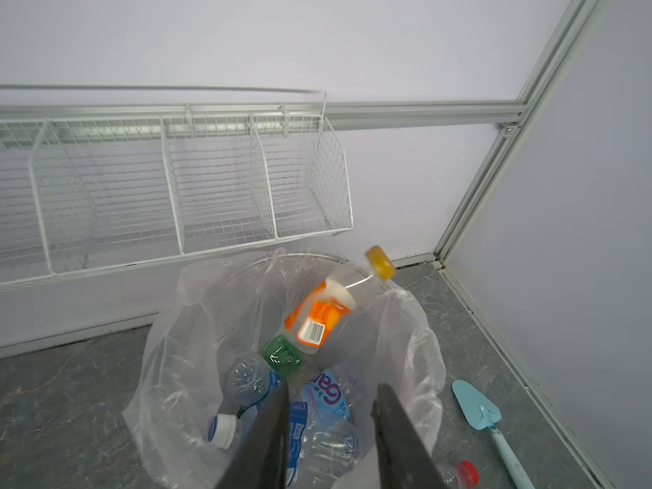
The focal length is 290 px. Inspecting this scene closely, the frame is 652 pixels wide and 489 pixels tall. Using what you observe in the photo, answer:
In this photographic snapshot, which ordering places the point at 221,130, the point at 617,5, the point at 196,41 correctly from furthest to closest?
the point at 617,5
the point at 221,130
the point at 196,41

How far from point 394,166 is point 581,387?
21.86 inches

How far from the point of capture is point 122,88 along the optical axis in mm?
349

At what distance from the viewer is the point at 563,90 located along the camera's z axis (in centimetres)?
53.7

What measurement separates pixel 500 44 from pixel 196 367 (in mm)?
644

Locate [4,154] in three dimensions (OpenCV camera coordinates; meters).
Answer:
(-0.388, -0.102, 0.350)

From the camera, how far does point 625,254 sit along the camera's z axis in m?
0.494

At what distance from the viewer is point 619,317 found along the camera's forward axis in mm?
515

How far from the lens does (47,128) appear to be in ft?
1.095

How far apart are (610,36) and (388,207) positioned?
0.446 m

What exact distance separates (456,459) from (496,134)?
0.606m

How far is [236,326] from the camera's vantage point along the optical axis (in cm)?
38.2

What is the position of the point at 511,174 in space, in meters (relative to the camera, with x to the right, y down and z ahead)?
(0.413, -0.147, 0.650)

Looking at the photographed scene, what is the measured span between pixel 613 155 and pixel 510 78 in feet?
0.697

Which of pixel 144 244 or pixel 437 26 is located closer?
pixel 437 26

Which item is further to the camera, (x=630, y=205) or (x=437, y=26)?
(x=630, y=205)

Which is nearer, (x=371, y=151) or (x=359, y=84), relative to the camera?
(x=359, y=84)

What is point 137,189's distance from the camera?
43.7 cm

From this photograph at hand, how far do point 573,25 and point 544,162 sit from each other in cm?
21.7

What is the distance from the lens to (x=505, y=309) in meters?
0.724

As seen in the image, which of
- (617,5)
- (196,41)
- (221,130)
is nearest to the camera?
(196,41)

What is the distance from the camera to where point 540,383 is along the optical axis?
66.4 centimetres

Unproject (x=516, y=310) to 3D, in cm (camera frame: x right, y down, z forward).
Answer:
(44.7, 14.3, 69.3)
